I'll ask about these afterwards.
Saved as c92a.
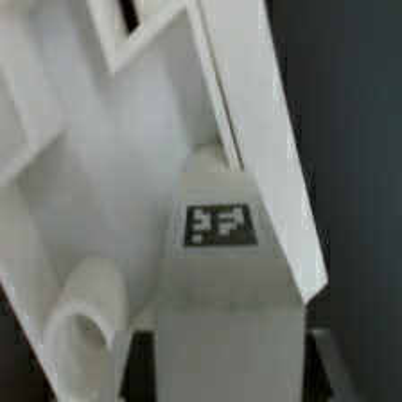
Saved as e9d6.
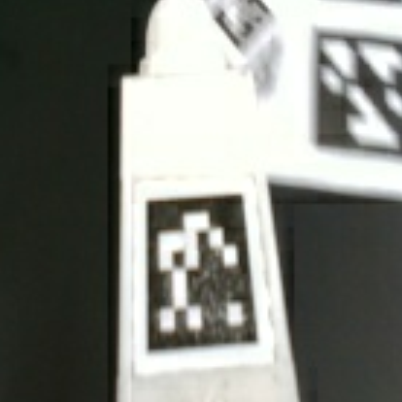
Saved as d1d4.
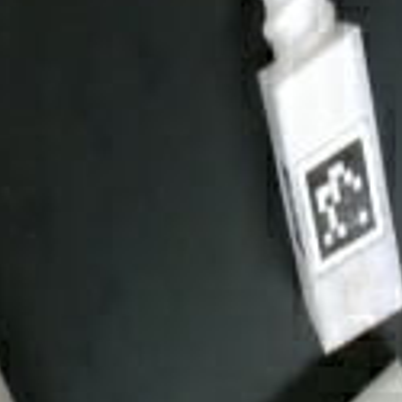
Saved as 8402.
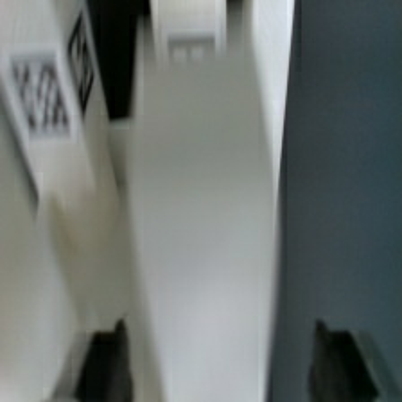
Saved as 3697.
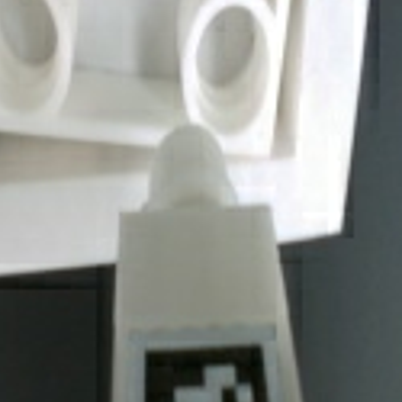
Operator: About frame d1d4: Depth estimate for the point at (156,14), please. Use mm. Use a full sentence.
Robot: Along the camera's viewing axis, the point at (156,14) is 205 mm out.
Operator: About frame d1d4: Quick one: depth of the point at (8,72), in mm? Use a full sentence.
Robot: The point at (8,72) has a depth from the camera of 204 mm.
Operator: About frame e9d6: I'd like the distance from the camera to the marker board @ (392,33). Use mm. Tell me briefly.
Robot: The marker board @ (392,33) sits 238 mm from the camera.
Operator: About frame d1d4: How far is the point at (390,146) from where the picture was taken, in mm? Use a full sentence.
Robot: Seen from the camera, the point at (390,146) lies at a depth of 219 mm.
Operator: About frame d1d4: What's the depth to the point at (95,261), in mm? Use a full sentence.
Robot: The distance between the lens and the point at (95,261) is 216 mm.
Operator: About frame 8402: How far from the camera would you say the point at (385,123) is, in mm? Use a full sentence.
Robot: The photo places the point at (385,123) at a depth of 184 mm.
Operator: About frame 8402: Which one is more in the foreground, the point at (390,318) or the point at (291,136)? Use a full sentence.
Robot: Between the point at (390,318) and the point at (291,136), the one closer to the camera is the point at (291,136).
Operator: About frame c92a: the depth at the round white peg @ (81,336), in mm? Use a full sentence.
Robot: The estimated depth of the round white peg @ (81,336) from the camera is 151 mm.
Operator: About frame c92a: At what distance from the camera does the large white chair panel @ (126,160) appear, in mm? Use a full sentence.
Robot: Relative to the camera, the large white chair panel @ (126,160) sits at a depth of 142 mm.
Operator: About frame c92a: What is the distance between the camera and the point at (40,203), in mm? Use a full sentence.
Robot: The estimated depth of the point at (40,203) from the camera is 143 mm.
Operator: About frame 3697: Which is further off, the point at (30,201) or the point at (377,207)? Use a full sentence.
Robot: Measured from the camera, the farther of the point at (30,201) and the point at (377,207) is the point at (377,207).
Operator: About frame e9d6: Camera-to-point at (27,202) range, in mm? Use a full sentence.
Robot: Relative to the camera, the point at (27,202) sits at a depth of 205 mm.
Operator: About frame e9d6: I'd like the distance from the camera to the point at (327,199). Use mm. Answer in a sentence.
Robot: The camera's distance to the point at (327,199) comes out to 204 mm.
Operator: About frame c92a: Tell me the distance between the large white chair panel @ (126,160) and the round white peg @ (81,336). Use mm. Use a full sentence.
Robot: The 3D distance between the large white chair panel @ (126,160) and the round white peg @ (81,336) comes to 59 mm.
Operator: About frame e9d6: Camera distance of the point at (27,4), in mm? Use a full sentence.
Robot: The point at (27,4) lies at roughly 250 mm from the camera.
